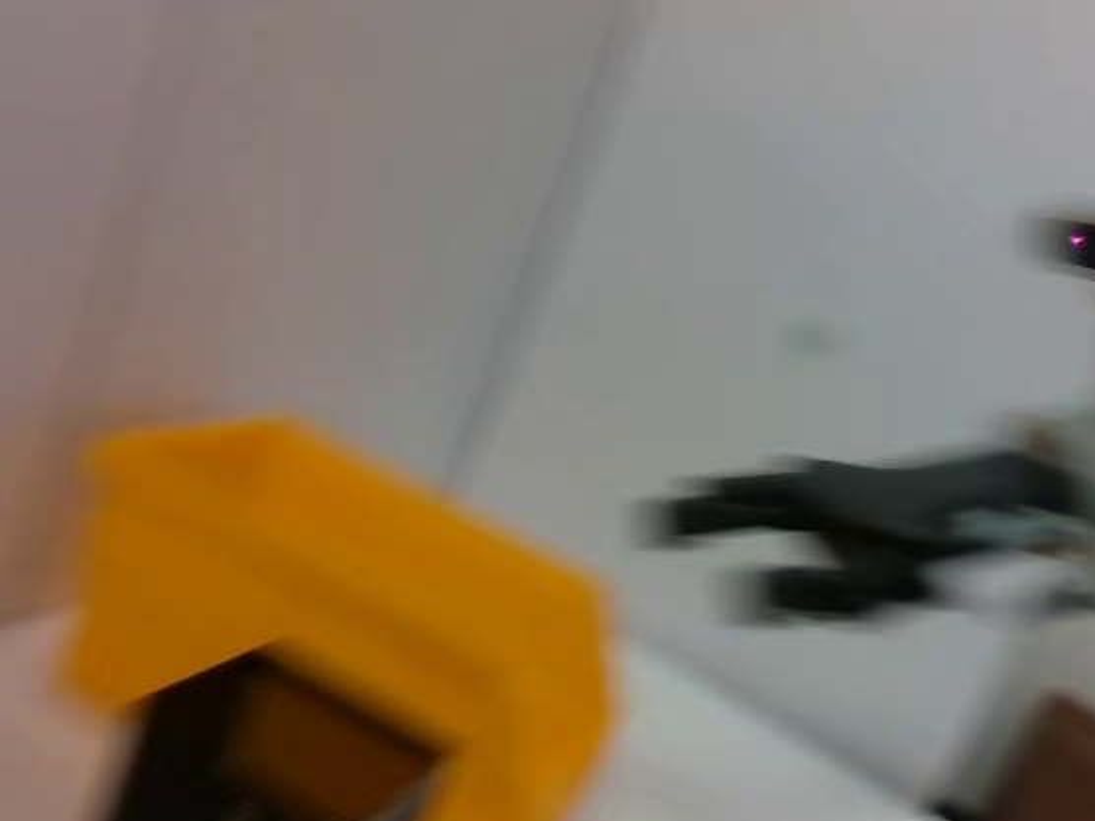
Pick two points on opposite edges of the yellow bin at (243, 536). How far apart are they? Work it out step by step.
Actual span ≈ 23.9 cm
Edge pixels: (94, 516), (582, 782)
Span in pixels = √((582 - 94)² + (782 - 516)²) = 556 px
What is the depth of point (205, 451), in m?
0.546
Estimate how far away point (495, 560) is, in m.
0.567
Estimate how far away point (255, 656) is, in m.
0.395
